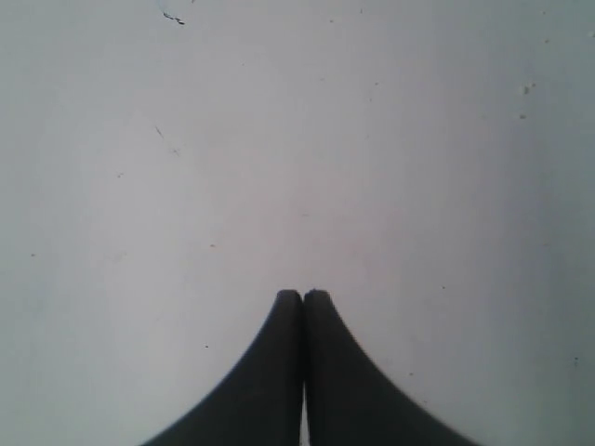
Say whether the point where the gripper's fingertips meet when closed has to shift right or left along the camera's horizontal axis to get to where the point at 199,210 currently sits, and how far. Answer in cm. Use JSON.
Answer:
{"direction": "left", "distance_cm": 6.1}

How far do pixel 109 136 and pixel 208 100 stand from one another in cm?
6.4

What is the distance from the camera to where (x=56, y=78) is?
28.3cm

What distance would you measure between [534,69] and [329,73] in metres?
0.127

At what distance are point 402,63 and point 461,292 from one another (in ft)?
0.479

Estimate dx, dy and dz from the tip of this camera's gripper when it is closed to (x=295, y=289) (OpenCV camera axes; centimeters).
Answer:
(-0.2, 2.2, 16.1)

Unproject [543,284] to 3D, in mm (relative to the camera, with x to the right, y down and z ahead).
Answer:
(151, 50, 282)

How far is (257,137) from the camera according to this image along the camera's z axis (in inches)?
11.17

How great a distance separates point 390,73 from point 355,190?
7.6cm

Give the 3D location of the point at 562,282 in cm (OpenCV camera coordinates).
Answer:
(16.3, 4.9, 28.2)

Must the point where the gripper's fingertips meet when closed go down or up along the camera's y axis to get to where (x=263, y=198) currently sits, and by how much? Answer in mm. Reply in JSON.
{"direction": "up", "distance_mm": 34}

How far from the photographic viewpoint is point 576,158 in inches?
11.23

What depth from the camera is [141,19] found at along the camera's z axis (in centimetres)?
28.5

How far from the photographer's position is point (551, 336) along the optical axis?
28.1cm

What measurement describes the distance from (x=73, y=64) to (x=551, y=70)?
295 millimetres

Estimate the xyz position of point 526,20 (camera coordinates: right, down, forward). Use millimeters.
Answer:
(144, -113, 288)

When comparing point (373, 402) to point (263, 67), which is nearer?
point (373, 402)

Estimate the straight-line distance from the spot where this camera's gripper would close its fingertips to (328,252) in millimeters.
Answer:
163

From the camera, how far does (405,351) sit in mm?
280

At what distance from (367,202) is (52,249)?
0.194 meters

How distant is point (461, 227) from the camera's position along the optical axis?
283 millimetres

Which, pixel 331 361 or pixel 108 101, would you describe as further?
pixel 108 101

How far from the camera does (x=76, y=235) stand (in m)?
0.280

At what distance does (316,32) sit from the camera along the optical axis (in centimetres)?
28.6
